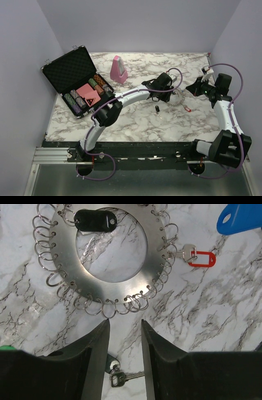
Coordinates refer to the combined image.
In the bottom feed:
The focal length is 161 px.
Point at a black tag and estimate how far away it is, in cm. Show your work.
Location: (95, 220)
Edge pixels: (74, 220), (117, 221)
Size in the image = √((117 - 74)² + (221 - 220)²) = 43 px
Actual size ≈ 4.8 cm
Depth = focal length × actual size / size in the image = 161 × 4.8 / 43 = 18.0 cm
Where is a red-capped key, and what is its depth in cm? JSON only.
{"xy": [200, 257], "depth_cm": 23.1}
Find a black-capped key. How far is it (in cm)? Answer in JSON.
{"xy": [117, 377], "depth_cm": 22.1}
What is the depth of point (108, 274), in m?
0.20
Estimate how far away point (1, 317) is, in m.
0.17
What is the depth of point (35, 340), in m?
0.18
